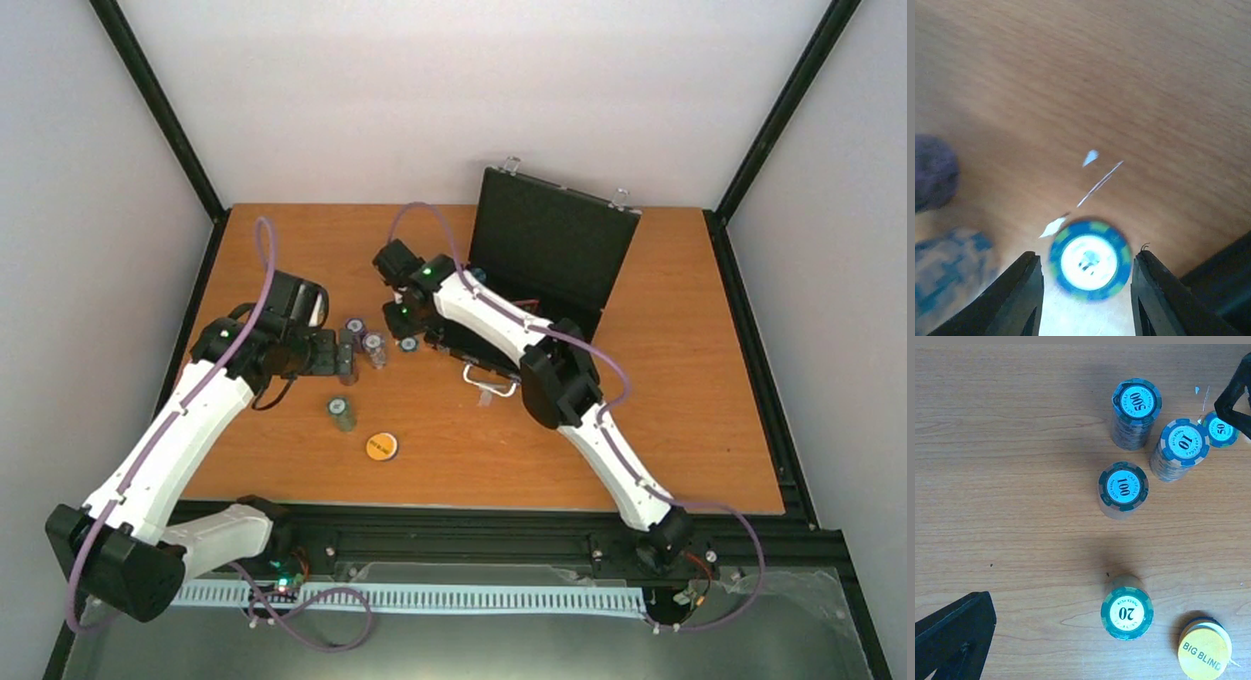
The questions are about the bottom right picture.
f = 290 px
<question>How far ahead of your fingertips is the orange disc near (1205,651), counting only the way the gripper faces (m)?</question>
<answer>0.109 m</answer>
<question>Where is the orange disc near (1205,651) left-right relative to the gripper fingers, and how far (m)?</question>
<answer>Right by 0.075 m</answer>
